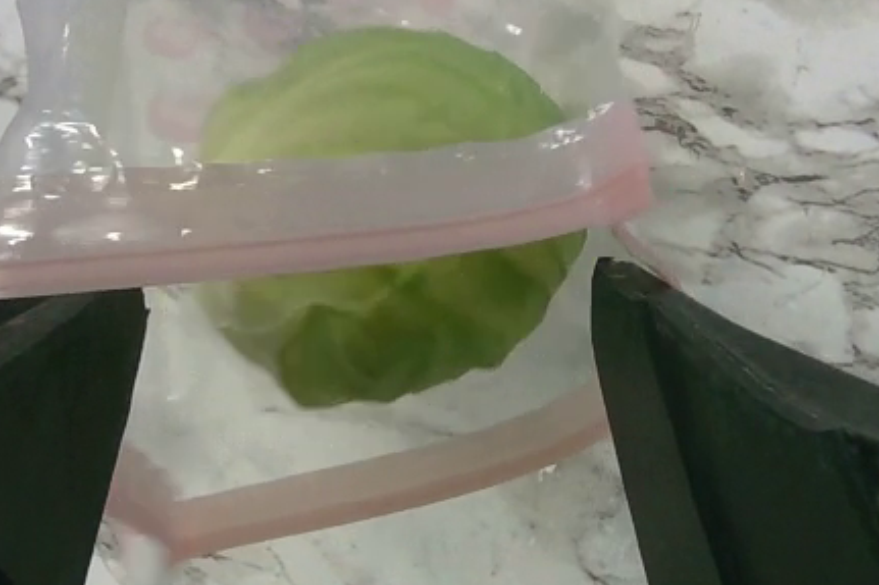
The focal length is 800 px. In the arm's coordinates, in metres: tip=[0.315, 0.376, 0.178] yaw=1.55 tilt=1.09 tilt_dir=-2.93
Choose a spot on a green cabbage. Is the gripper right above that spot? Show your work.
Green cabbage: pixel (366, 333)
Going straight down, the gripper lands at: (370, 285)
Error right in the image ≈ -0.008 m
Error up in the image ≈ -0.009 m
Image right, in the arm's axes = (cos(yaw), sin(yaw)) = (cos(1.55), sin(1.55)) = (0.021, 1.000)
Image up, in the arm's axes = (-sin(yaw), cos(yaw)) = (-1.000, 0.021)
Move = error right · image right + error up · image up = -0.008 · (0.021, 1.000) + (-0.009) · (-1.000, 0.021) = (0.009, -0.008) m
Goal = tip + move = (0.315, 0.376) + (0.009, -0.008) = (0.324, 0.368) m
Length of the move = √(0.009² + (-0.008)²) = 0.012 m
Lined up (within 0.02 m)? 0.012 < 0.02, so yes
